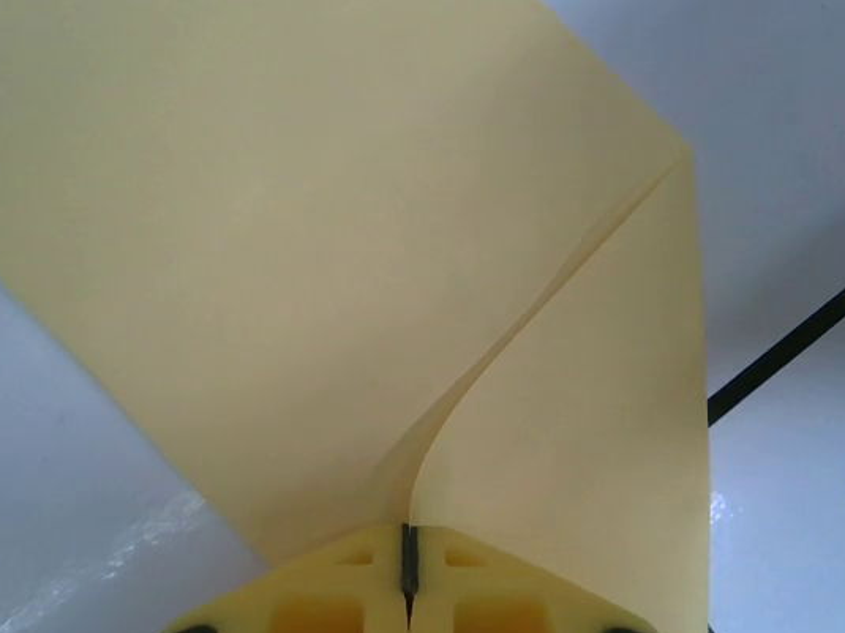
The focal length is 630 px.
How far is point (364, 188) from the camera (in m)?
0.100
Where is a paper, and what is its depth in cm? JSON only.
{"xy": [286, 183], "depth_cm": 9.9}
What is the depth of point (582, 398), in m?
0.101
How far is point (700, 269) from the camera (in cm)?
10.7
